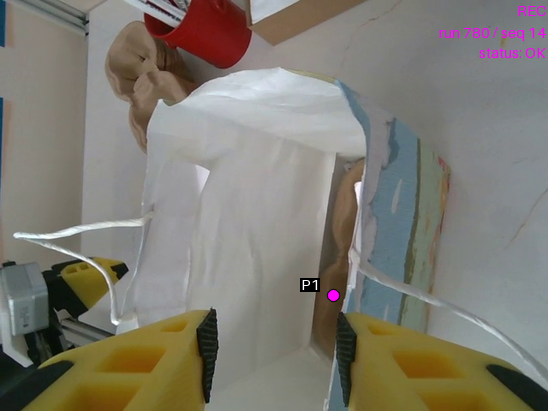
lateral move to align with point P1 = 6.2 cm to the right
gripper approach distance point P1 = 21.1 cm
